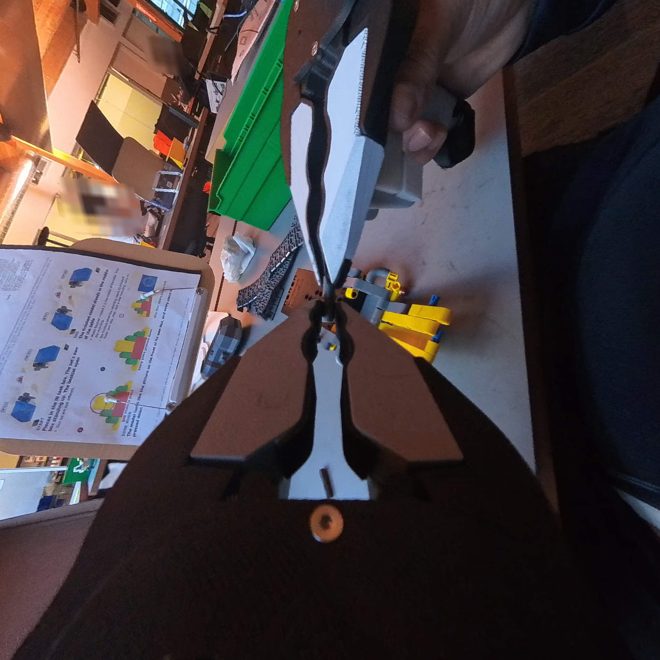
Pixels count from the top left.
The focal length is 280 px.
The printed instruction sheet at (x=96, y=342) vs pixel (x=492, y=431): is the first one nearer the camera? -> No
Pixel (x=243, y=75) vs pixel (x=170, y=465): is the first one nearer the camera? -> No
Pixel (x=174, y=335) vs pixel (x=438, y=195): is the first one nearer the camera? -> No
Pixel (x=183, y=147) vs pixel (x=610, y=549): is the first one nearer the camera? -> No
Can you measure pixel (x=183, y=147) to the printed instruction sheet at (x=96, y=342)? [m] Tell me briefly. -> About 2.385 metres, straight-line.
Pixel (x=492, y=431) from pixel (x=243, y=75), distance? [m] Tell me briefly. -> Estimated: 0.914 metres.
